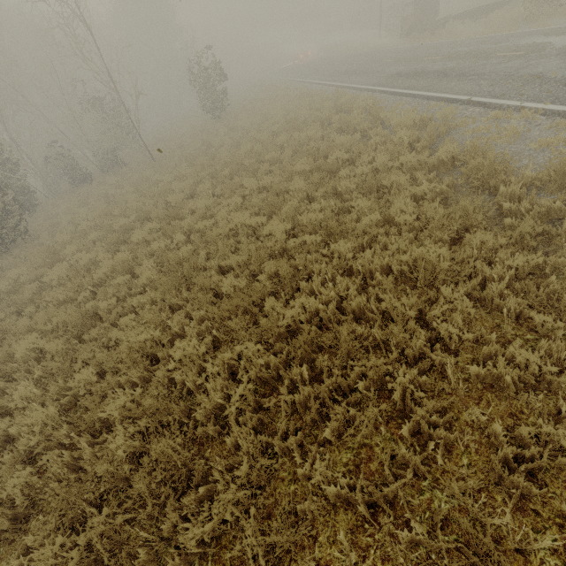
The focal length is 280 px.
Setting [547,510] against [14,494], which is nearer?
[547,510]

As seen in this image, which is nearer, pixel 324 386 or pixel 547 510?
pixel 547 510

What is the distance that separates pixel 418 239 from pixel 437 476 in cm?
400

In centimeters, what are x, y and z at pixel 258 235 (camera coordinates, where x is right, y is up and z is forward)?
(-63, 123, 736)

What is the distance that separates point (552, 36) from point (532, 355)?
15773 mm

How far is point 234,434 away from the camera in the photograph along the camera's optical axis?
3537 mm

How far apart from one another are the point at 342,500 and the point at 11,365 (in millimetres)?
7157

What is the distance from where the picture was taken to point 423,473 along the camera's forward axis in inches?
115

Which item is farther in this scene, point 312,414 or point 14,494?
point 14,494

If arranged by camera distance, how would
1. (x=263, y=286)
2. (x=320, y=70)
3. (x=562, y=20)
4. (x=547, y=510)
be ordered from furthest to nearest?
(x=320, y=70), (x=562, y=20), (x=263, y=286), (x=547, y=510)

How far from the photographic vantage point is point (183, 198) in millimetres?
11578

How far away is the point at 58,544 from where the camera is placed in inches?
117

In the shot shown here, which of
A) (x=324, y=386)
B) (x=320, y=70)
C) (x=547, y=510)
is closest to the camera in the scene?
(x=547, y=510)

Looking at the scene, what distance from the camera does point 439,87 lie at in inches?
444

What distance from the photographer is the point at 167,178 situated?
14398mm

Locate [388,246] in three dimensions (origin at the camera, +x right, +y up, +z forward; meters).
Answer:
(1.91, 0.66, 5.12)

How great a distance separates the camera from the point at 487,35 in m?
15.6

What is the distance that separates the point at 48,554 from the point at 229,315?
133 inches

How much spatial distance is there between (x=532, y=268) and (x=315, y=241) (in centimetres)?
364

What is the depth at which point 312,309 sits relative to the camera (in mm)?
4746

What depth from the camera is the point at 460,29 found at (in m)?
19.8

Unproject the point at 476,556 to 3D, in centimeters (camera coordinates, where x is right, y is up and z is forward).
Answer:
(149, -211, 218)
